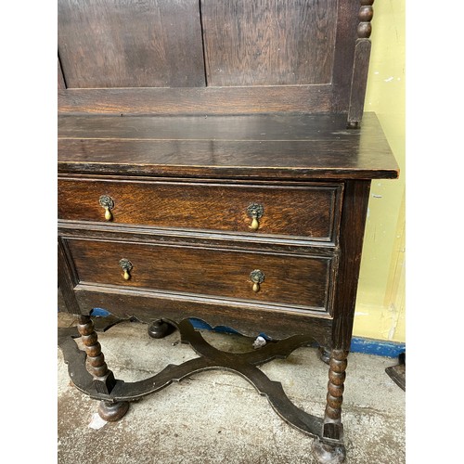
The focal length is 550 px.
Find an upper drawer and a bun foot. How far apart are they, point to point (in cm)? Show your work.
Upper drawer: at (206, 206), depth ≈ 136.8 cm
Bun foot: at (112, 410), depth ≈ 185.9 cm
Gap across the image ≈ 74.6 cm
Depth gap = 185.9 − 136.8 = 49.1 cm
Total distance = √(gap across the image² + depth gap²) = √(74.6² + 49.1²) = 89.3 cm
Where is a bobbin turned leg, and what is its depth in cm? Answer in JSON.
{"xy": [100, 370], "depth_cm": 180.5}
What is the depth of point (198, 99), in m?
1.772
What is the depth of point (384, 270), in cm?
195.5
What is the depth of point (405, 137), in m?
1.738
